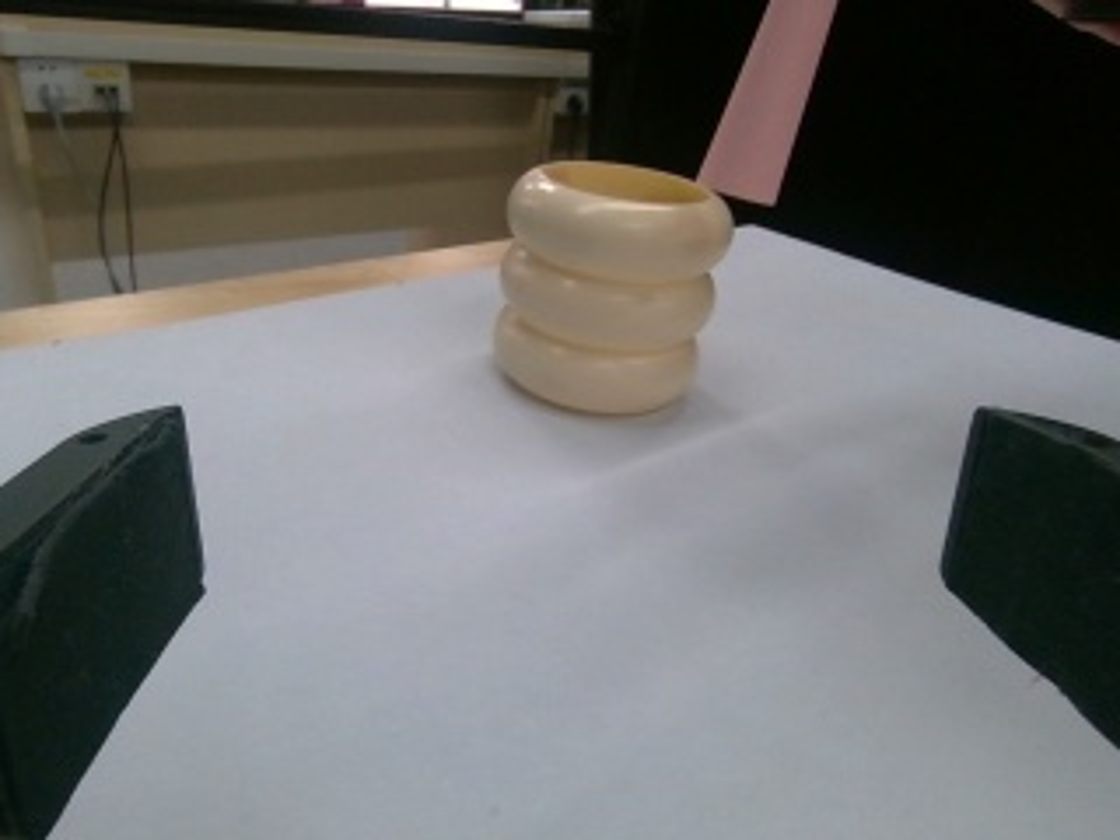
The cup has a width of 9.5 centimeters.
